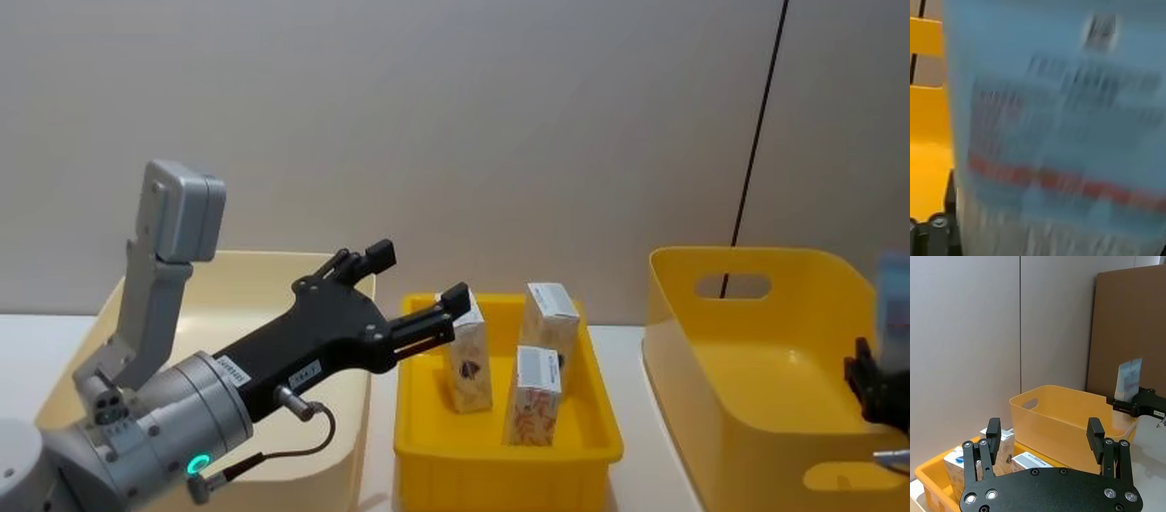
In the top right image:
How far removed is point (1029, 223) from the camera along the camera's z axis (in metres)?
0.123

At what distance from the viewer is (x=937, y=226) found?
0.491 feet

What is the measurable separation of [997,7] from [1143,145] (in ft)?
0.149

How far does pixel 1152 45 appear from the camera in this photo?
9.1cm

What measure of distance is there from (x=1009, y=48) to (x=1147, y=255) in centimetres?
7.0

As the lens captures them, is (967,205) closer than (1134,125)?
No

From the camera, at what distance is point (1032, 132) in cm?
10.6

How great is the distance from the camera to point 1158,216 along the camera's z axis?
0.396 feet

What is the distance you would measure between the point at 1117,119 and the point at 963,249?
68mm

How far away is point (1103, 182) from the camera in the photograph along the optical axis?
113mm

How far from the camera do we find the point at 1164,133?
0.345ft

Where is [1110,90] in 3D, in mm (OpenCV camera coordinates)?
(15, -8, 98)

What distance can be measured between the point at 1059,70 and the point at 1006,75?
0.011 m

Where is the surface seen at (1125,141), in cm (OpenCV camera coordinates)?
(1.9, 0.3, 10.6)

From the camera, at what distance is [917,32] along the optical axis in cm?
36.5

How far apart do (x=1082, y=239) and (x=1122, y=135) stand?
1.34 inches

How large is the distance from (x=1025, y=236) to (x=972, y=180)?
0.021 m

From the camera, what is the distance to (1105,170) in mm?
111

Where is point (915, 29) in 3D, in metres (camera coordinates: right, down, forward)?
(-0.096, -0.078, 0.363)

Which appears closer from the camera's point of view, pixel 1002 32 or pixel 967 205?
pixel 1002 32
